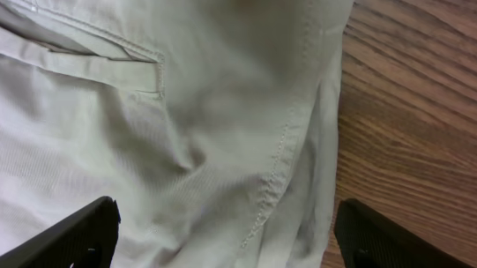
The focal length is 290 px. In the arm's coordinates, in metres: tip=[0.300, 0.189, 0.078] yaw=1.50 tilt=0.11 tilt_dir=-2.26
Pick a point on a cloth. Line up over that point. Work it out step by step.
Cloth: pixel (145, 96)
Going straight down, the gripper lands at: (239, 122)
Error right in the image ≈ -0.055 m
Error up in the image ≈ 0.013 m
Image right, in the arm's axes = (cos(yaw), sin(yaw)) = (cos(1.50), sin(1.50)) = (0.071, 0.997)
Image up, in the arm's axes = (-sin(yaw), cos(yaw)) = (-0.997, 0.071)
Move = error right · image right + error up · image up = -0.055 · (0.071, 0.997) + 0.013 · (-0.997, 0.071) = (-0.017, -0.054) m
Goal = tip + move = (0.300, 0.189) + (-0.017, -0.054) = (0.283, 0.135) m
Length of the move = √((-0.017)² + (-0.054)²) = 0.057 m
Lined up before the move (within 0.02 m)? 0.057 ≥ 0.02, so no
